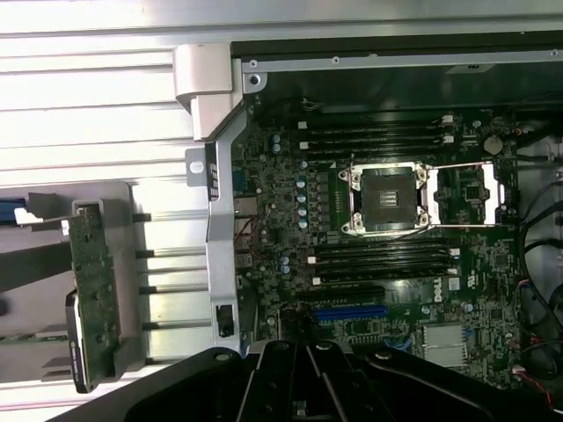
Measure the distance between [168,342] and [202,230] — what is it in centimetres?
12.9

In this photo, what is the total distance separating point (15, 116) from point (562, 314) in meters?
0.617

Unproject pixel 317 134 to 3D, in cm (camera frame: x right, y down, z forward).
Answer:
(3.7, -8.2, 35.1)

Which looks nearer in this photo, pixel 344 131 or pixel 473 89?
pixel 473 89

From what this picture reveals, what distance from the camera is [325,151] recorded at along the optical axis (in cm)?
35.5

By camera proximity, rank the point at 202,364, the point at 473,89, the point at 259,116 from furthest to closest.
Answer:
the point at 259,116
the point at 473,89
the point at 202,364

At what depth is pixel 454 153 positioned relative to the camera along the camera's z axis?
0.361 meters

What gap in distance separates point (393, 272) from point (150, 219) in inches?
10.42

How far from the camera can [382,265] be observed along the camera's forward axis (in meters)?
0.361

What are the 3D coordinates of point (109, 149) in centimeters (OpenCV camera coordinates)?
(-18.4, -7.1, 36.9)

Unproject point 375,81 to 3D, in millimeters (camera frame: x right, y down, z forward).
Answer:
(67, -95, 245)

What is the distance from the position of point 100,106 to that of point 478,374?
0.499m

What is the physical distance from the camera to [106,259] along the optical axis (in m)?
0.336

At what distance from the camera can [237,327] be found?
0.697ft

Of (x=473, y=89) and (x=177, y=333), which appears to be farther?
(x=177, y=333)

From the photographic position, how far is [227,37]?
36.7cm

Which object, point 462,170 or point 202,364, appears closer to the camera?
point 202,364

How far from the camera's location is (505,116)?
1.187 ft

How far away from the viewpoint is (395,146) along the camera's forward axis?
35.7 cm

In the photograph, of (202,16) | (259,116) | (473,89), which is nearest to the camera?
(473,89)

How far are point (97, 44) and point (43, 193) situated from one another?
6.60 inches

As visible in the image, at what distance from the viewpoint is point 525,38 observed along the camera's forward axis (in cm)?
21.0

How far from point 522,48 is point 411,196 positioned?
17.0cm
